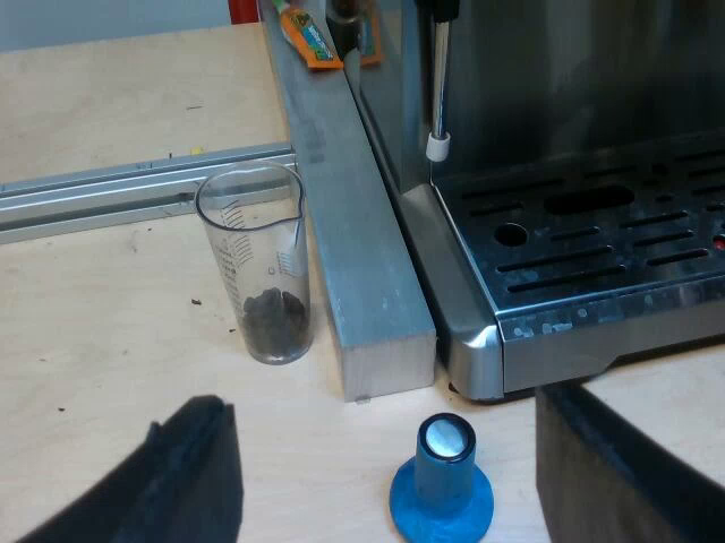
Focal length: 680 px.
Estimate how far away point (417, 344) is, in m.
0.36
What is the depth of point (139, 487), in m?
0.09
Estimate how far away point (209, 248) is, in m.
0.47
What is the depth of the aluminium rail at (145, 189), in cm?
46.5
